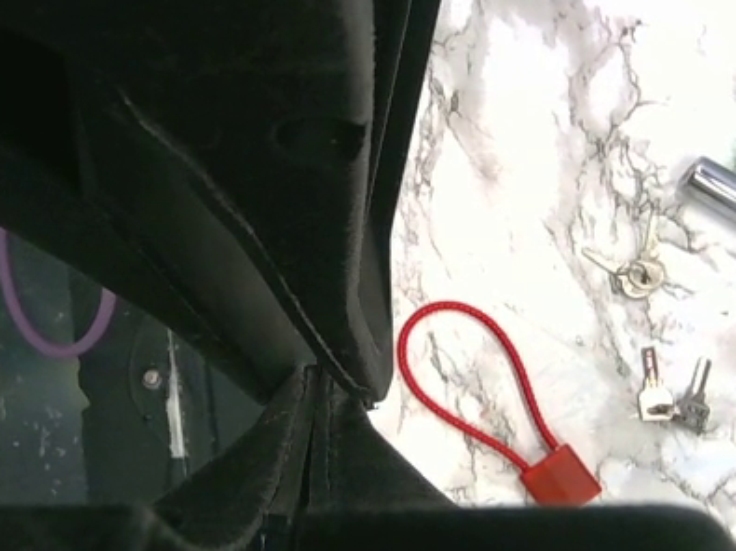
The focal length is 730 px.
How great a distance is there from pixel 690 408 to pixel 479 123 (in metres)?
0.205

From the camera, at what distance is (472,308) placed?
1.403ft

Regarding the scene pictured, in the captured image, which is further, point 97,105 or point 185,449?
point 185,449

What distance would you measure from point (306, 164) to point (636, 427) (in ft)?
1.271

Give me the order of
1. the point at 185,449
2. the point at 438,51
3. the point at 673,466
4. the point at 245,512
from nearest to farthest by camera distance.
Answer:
the point at 245,512 < the point at 673,466 < the point at 185,449 < the point at 438,51

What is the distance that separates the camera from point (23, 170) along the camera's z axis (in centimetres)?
7.2

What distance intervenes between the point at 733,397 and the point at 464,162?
203 mm

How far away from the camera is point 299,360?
14.1cm

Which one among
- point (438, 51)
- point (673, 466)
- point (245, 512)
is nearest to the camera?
point (245, 512)

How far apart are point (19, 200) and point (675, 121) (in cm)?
43.2

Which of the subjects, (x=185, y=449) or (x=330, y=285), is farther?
(x=185, y=449)

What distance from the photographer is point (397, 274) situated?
43.9cm

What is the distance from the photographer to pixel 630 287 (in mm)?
422

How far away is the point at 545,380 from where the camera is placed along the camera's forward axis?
42.0 centimetres

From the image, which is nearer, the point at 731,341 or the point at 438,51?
the point at 731,341

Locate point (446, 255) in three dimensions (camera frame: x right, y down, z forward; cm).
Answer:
(4.6, -1.2, 43.9)

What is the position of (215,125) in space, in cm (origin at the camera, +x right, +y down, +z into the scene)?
(-1.3, -1.2, 6.0)

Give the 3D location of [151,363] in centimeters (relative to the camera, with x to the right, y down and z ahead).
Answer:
(-13.2, 5.4, 44.1)

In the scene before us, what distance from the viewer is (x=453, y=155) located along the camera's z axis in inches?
17.71

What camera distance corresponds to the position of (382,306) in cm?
13.3

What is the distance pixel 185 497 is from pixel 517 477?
35.8cm

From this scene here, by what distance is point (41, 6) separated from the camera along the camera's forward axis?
0.152 ft
